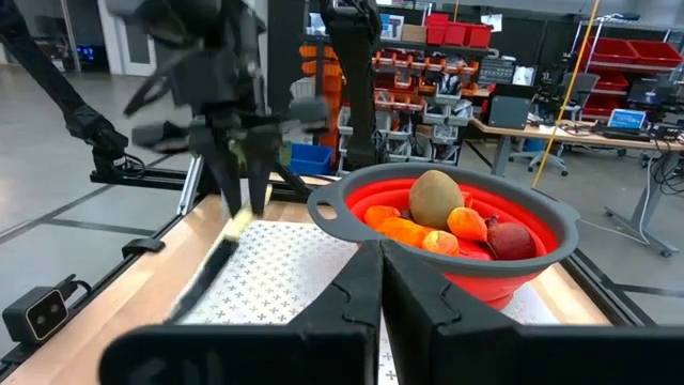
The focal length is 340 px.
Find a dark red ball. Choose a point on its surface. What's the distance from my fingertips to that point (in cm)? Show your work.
Where the fingertips would meet: at (377, 253), depth ~ 10.9 cm
Dark red ball: at (511, 241), depth ~ 28.3 cm
Ahead = object depth - fingertip depth = 28.3 - 10.9 = 17.4 cm
Right of the fingertips ~ 12.8 cm
Down from the fingertips ~ 2.0 cm
Total distance = sqrt(ahead**2 + right**2 + down**2) = sqrt(17.4**2 + 12.8**2 + 2.0**2) = 21.7 cm
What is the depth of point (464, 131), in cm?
235.5
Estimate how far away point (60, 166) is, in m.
3.09
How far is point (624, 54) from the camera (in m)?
4.10
